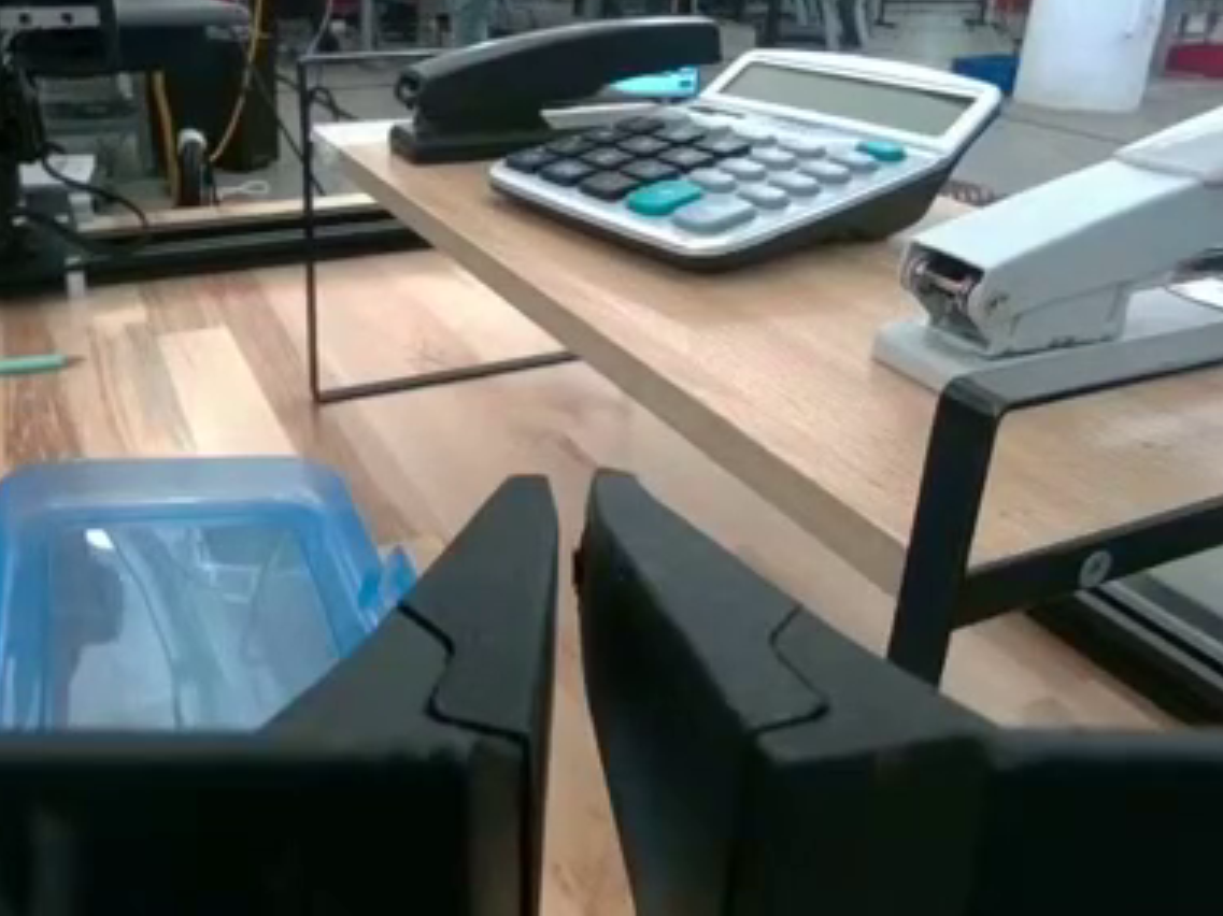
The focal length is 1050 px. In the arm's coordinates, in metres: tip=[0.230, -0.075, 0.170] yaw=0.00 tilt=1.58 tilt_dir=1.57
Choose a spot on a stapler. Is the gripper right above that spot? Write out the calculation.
Stapler: pixel (1040, 272)
Spot straight below the gripper: below the image
Error right in the image ≈ 0.117 m
Error up in the image ≈ 0.127 m
Image right, in the arm's axes = (cos(yaw), sin(yaw)) = (cos(0.00), sin(0.00)) = (1.000, 0.000)
Image up, in the arm's axes = (-sin(yaw), cos(yaw)) = (0.000, 1.000)
Move = error right · image right + error up · image up = 0.117 · (1.000, 0.000) + 0.127 · (0.000, 1.000) = (0.117, 0.127) m
New position = tip + move = (0.230, -0.075) + (0.117, 0.127) = (0.347, 0.052) m
Length of the move = √(0.117² + 0.127²) = 0.173 m
Lined up (within 0.02 m)? 0.173 ≥ 0.02, so no
